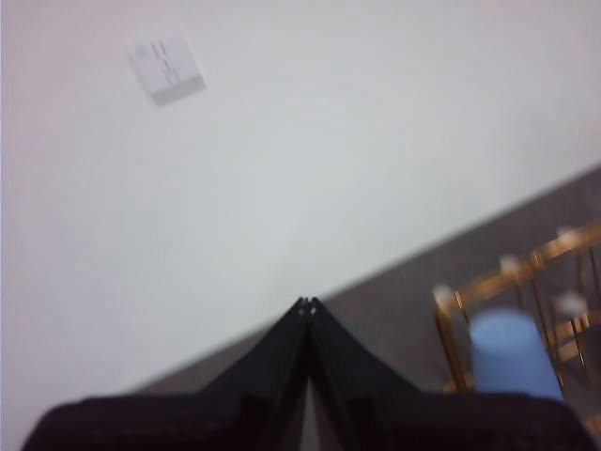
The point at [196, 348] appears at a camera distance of 818 mm.
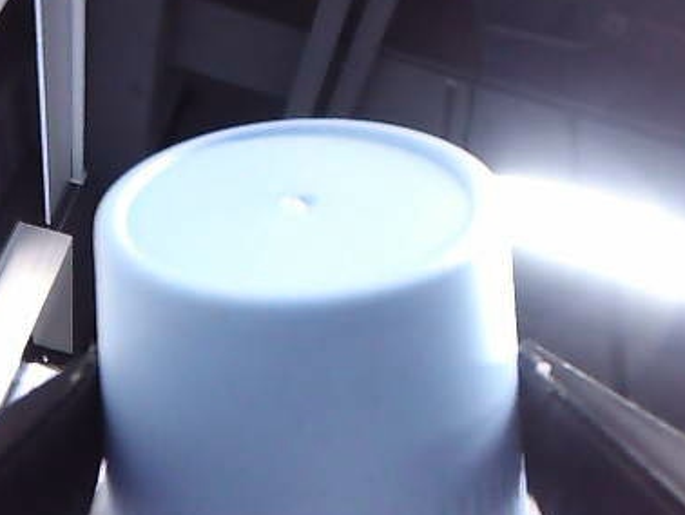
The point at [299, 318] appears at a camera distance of 93 mm.
